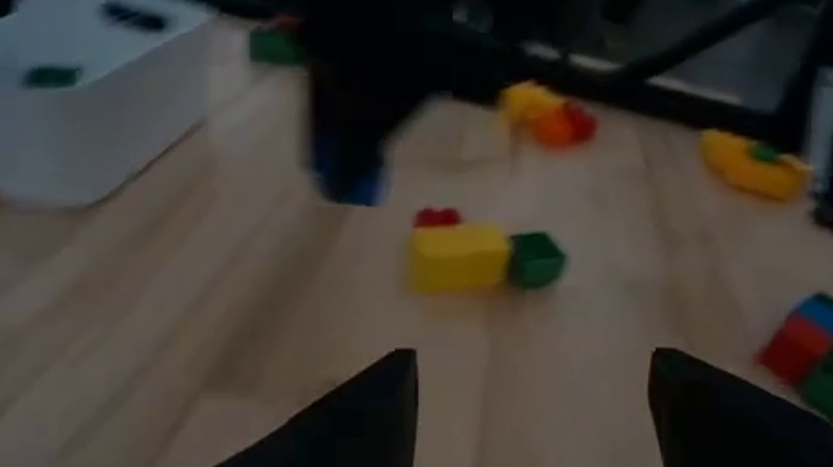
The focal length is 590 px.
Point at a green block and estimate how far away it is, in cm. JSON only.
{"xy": [536, 256], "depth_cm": 39.2}
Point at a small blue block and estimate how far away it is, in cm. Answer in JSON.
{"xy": [817, 310], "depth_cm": 40.2}
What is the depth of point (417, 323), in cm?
35.2
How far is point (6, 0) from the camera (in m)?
2.106
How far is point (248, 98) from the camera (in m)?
0.535
